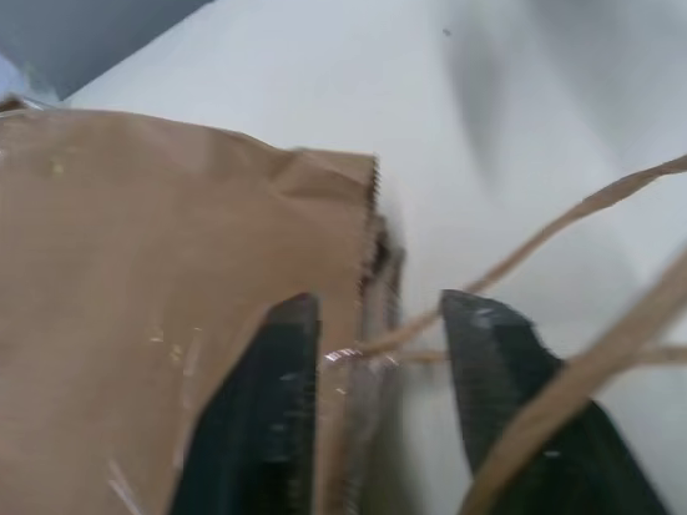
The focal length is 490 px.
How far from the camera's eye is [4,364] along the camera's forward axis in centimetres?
12.3

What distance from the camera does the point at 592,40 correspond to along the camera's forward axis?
7.62 inches

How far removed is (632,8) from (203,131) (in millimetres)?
173

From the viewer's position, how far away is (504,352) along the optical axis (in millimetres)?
73

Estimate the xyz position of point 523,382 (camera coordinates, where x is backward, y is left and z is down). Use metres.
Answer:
(-0.067, -0.025, 0.017)

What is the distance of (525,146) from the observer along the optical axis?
18.0cm

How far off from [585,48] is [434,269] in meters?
0.11

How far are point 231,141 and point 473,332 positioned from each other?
4.61 inches

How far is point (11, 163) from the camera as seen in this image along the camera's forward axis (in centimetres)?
15.9

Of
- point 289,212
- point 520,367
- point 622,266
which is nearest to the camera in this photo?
point 520,367

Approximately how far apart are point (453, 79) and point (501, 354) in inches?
7.25

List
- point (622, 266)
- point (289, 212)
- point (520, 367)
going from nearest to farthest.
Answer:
point (520, 367), point (622, 266), point (289, 212)

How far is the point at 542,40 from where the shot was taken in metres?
0.21

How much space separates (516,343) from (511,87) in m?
0.16

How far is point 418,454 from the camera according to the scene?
127mm

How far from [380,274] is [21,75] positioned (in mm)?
848

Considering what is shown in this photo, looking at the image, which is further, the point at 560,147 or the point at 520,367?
the point at 560,147

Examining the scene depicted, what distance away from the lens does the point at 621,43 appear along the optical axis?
0.607ft

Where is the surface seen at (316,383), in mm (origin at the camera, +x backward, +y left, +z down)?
(-74, 4, 19)

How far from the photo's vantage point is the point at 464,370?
0.261 feet

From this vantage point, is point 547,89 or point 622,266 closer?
point 622,266

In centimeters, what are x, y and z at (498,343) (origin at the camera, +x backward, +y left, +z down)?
(-7.4, -2.3, 1.3)
